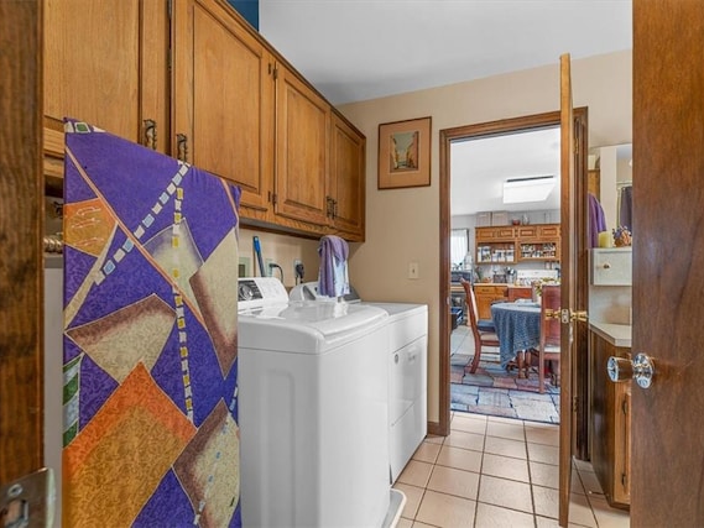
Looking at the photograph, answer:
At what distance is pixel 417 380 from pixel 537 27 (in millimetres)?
2132

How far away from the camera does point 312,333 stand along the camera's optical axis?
111 centimetres

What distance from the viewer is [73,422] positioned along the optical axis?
2.28 ft

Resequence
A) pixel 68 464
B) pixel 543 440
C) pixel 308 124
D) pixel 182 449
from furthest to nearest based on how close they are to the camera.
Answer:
1. pixel 543 440
2. pixel 308 124
3. pixel 182 449
4. pixel 68 464

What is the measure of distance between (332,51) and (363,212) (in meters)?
1.08

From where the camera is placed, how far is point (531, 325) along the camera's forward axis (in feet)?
11.4

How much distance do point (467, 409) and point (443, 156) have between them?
204 centimetres

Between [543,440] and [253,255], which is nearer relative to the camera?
[253,255]

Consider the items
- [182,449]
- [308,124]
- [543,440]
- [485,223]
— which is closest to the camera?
[182,449]

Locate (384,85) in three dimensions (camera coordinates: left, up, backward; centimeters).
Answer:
(-23, 126, -251)

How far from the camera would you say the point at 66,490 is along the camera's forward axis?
683 millimetres

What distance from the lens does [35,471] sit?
330mm

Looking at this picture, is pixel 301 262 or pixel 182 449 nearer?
pixel 182 449

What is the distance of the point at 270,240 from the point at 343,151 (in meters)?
0.79

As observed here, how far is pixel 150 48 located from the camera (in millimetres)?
1084

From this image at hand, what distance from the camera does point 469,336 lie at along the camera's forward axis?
5.88m

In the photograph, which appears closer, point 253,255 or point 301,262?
point 253,255

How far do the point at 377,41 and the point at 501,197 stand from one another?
204 inches

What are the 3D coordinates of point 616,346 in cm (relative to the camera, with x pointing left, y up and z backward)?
(-120, -37, -160)

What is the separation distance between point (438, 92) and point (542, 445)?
2.51 meters

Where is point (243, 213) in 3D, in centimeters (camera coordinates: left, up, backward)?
(46, 21, -151)

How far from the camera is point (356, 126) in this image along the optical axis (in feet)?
9.05

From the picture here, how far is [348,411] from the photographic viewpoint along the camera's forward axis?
4.11ft
